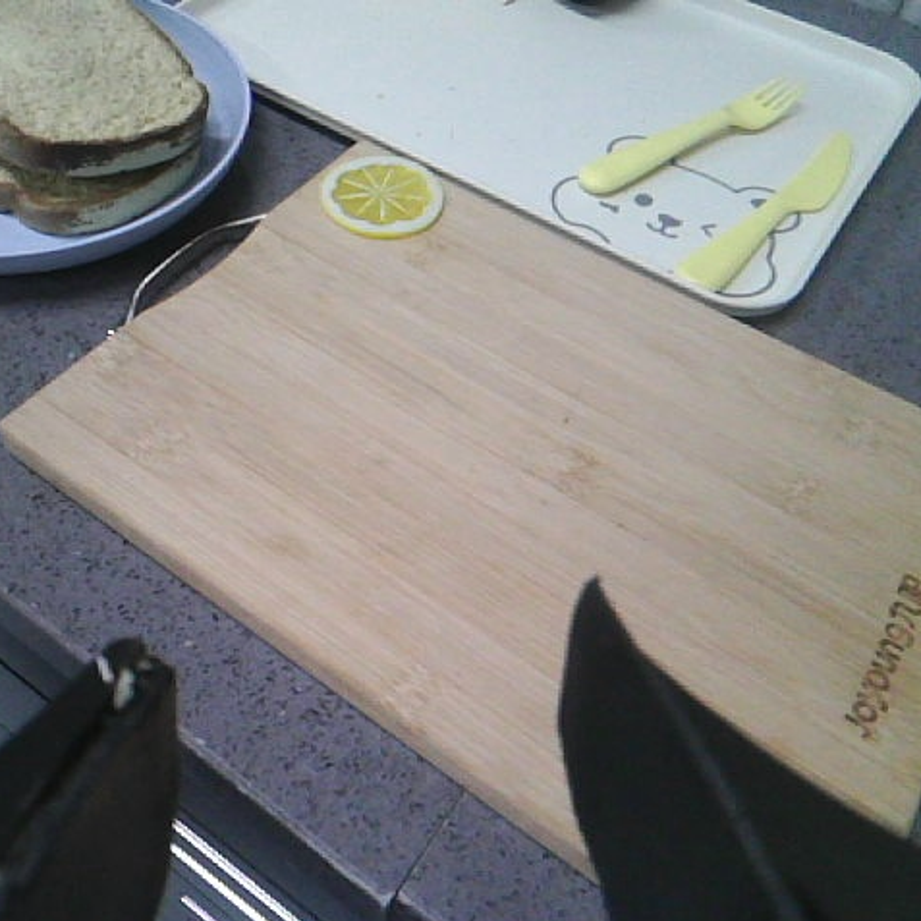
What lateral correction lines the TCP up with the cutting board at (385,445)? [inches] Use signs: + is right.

+0.4

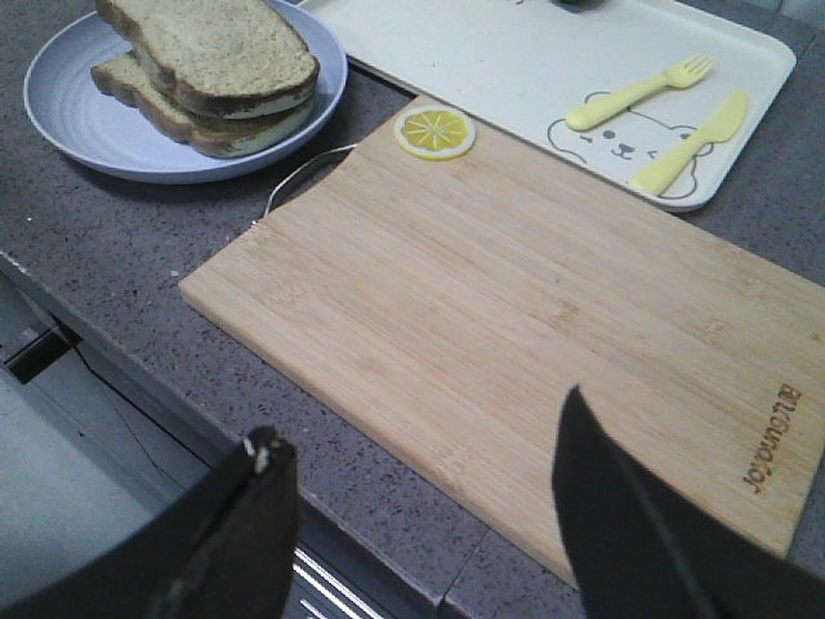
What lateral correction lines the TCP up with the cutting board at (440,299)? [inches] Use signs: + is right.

+0.5

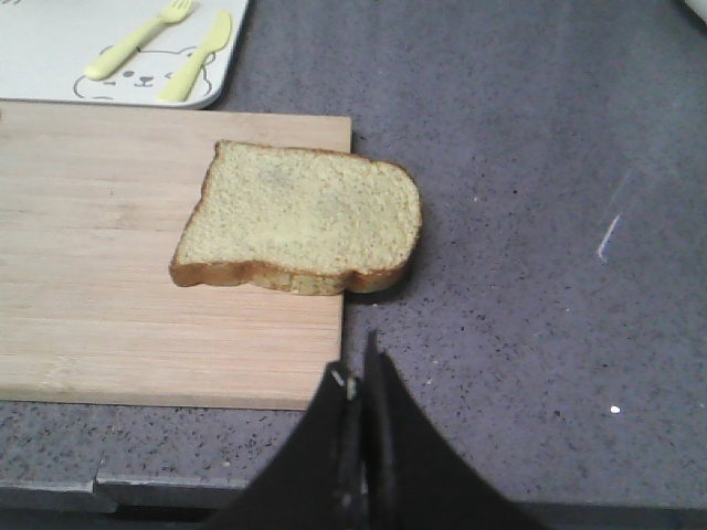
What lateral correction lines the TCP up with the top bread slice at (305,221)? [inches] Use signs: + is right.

-1.3

